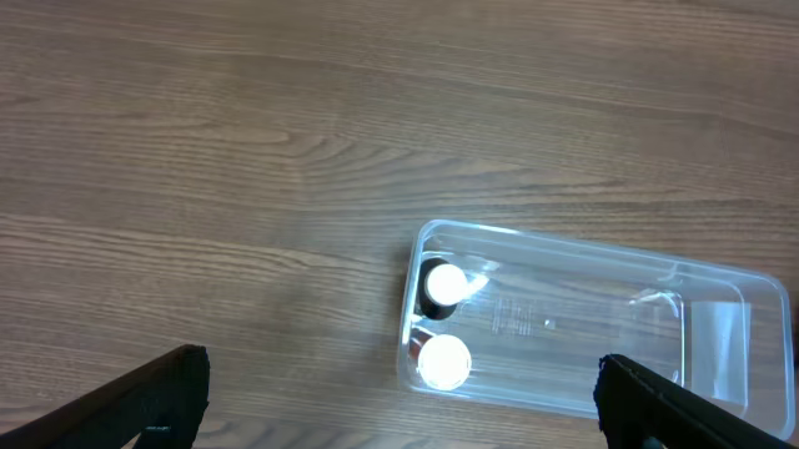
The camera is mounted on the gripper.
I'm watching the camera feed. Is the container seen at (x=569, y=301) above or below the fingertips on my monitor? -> above
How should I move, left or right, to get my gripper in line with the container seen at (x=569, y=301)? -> right
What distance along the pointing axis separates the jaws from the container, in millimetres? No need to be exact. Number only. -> 272
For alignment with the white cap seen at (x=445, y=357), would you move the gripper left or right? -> right
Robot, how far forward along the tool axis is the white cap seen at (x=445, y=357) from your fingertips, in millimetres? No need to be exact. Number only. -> 124
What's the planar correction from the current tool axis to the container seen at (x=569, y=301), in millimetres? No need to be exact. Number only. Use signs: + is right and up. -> 176, -184
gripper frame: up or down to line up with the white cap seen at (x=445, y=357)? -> down
